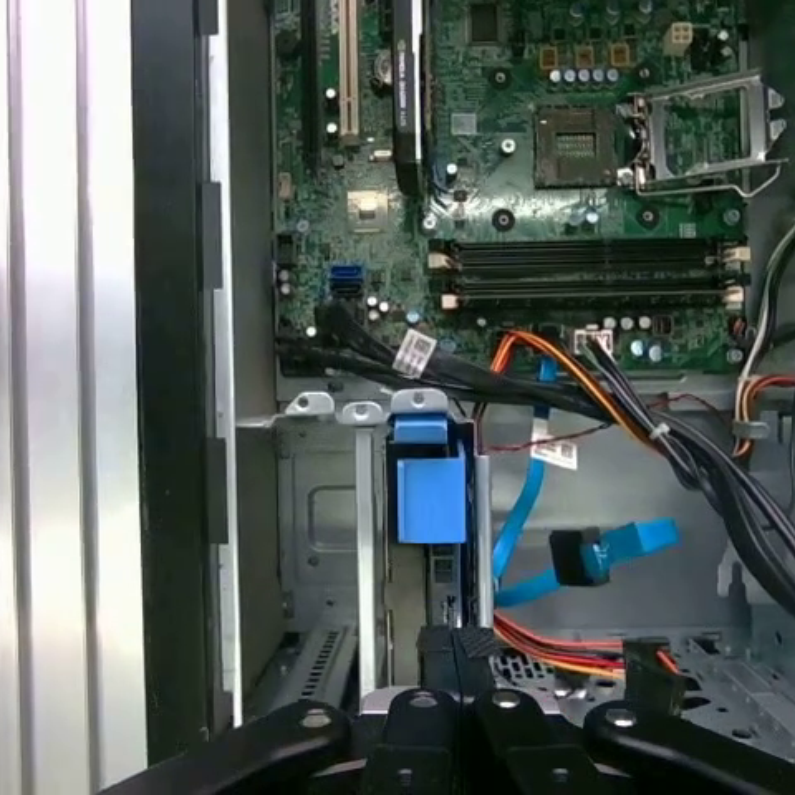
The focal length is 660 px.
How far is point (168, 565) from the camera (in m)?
0.190
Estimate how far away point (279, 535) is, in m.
0.356
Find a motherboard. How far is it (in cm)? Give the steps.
Position in the image: (497, 166)
Edges: (275, 186), (741, 186)
Size in pixels = 741 − 275 = 466 px
Real size ≈ 23.4 cm
Distance = focal length × real size / size in pixels = 660 × 23.4 / 466 = 33.1 cm
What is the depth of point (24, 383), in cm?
37.1
